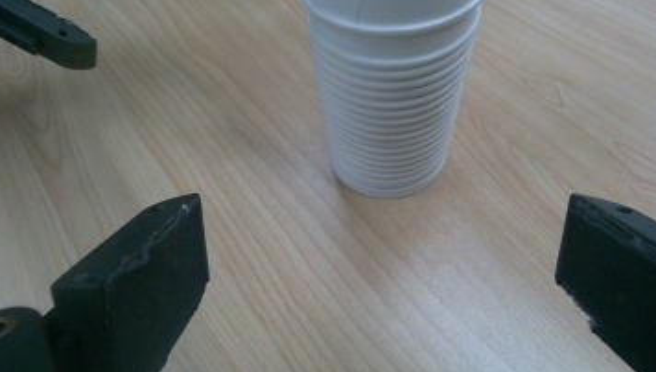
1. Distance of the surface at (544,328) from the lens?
~18.4 centimeters
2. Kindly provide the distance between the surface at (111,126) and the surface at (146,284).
~25.8 centimeters
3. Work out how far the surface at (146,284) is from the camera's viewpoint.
~7.0 centimeters
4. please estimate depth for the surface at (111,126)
~29.0 centimeters
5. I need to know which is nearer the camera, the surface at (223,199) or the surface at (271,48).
the surface at (223,199)
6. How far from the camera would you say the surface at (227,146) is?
~26.7 centimeters
